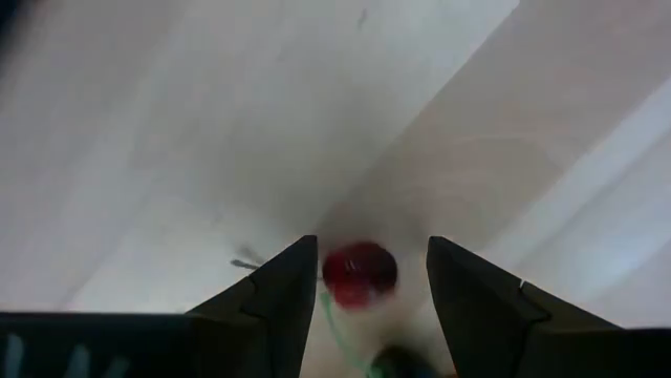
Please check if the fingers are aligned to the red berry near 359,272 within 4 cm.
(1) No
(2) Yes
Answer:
2
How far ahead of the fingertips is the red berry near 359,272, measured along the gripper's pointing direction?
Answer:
14 mm
